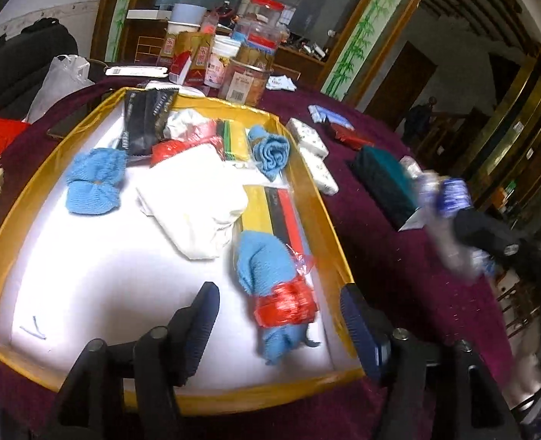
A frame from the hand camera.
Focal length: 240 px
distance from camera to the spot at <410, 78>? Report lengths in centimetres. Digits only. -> 353.2
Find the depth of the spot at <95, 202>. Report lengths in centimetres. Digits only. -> 13.7
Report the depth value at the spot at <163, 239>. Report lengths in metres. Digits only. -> 0.159
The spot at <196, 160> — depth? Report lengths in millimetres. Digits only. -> 168
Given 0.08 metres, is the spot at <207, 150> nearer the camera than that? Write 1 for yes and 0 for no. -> 0
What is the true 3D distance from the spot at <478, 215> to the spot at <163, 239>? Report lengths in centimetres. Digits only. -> 20.0
